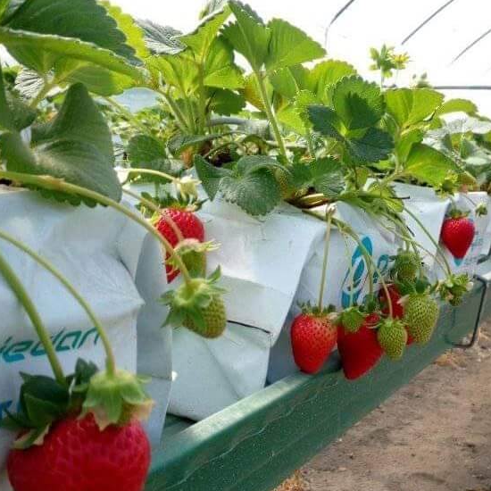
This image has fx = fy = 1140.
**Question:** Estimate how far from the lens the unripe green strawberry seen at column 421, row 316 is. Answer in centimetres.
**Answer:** 80.7 centimetres

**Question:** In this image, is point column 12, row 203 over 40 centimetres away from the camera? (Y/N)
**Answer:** Y

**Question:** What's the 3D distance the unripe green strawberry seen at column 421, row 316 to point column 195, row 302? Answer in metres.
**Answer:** 0.248 metres

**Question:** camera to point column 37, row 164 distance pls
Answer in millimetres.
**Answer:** 579 millimetres

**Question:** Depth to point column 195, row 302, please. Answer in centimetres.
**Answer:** 60.6 centimetres

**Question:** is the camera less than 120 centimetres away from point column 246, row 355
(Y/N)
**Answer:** Y

